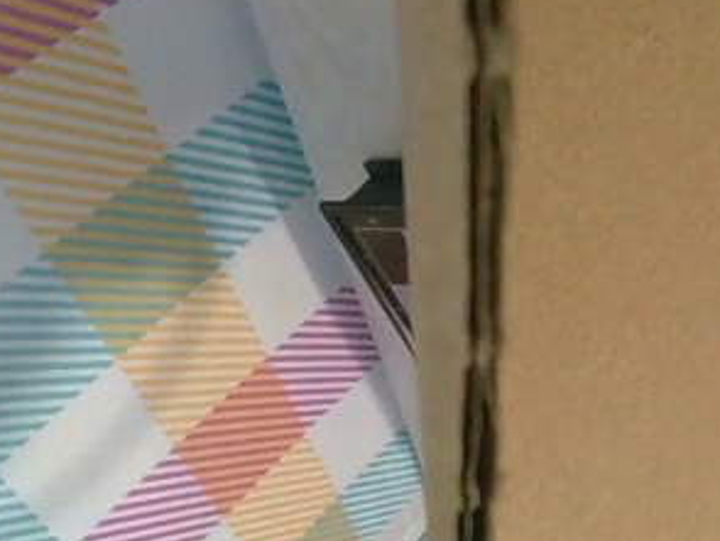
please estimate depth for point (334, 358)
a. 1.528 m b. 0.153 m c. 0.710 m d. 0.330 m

c

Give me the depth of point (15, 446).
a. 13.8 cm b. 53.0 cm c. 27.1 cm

b

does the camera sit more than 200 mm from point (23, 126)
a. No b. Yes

b

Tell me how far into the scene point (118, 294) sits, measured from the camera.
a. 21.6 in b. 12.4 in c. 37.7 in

a

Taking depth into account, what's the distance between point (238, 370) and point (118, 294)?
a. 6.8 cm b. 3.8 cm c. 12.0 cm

c

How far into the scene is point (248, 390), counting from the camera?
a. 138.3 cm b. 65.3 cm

b

